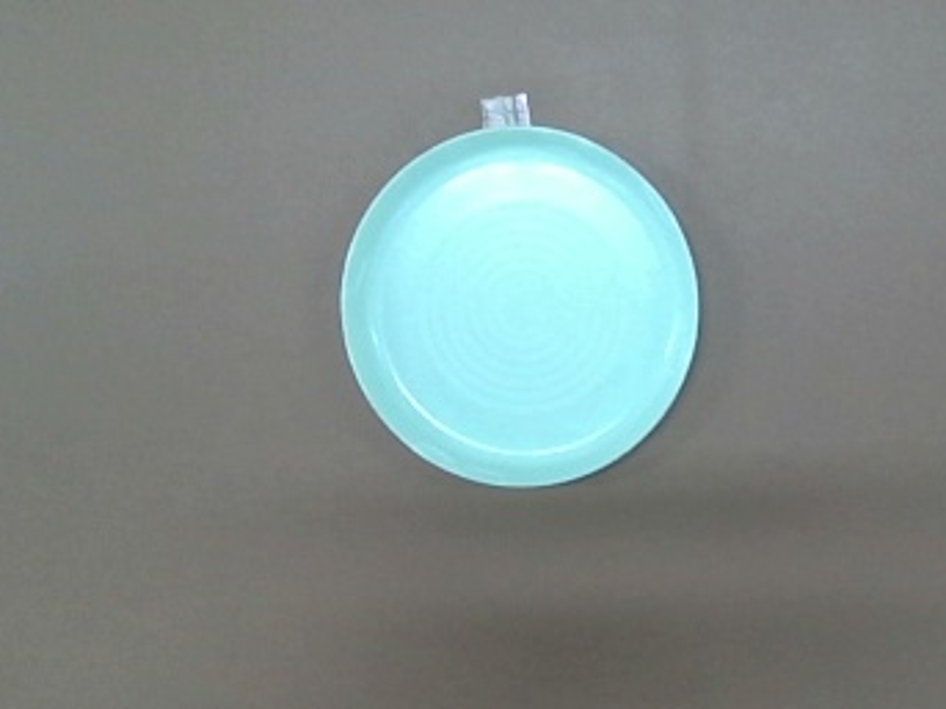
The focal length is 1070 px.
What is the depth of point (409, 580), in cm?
58.7
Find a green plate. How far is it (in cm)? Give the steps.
Pixel: (522, 307)
Endpoints: (391, 179), (647, 434)
Apparent size = sqrt((647 - 391)**2 + (434 - 179)**2) = 361 px
Actual size ~ 18.6 cm
Distance = focal length * actual size / apparent size = 1070 * 18.6 / 361 = 55.1 cm
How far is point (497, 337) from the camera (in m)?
0.566
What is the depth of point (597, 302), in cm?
56.0
